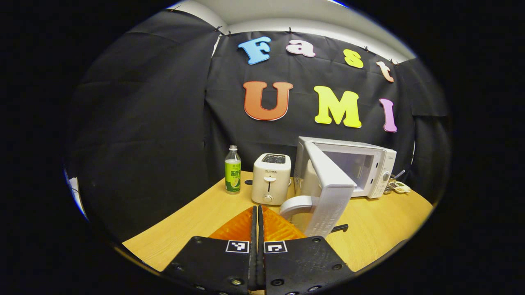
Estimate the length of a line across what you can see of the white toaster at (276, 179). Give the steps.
Actual span ≈ 11.7 cm
Opposite edges: (253, 178), (290, 180)
Apparent span = sqrt((290 - 253)^2 + (180 - 178)^2) = 37 px
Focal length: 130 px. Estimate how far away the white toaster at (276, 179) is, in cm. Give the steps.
Depth = focal length * actual span / apparent span = 130 * 11.7 / 37 = 41.1 cm
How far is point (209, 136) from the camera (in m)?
0.855
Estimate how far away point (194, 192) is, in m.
0.776
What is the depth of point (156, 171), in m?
0.527
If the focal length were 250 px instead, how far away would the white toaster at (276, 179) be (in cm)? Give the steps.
Depth = focal length * actual span / apparent span = 250 * 11.7 / 37 = 79.1 cm
